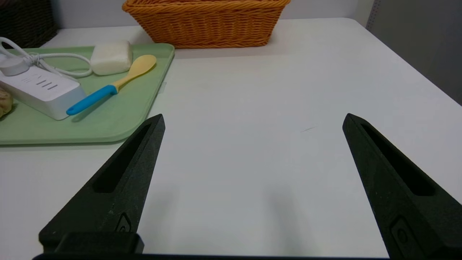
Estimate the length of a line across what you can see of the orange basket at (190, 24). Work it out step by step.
Real span ≈ 24.1 cm
Edge pixels: (139, 24), (275, 24)
Span in pixels = 275 - 139 = 136 px
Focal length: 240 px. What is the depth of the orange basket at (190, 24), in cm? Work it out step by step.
Depth = focal length * real span / span in pixels = 240 * 24.1 / 136 = 42.5 cm
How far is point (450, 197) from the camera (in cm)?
7.0
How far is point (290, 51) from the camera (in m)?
0.430
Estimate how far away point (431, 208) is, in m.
0.067
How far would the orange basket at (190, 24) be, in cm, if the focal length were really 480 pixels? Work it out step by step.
Depth = focal length * real span / span in pixels = 480 * 24.1 / 136 = 85.1 cm
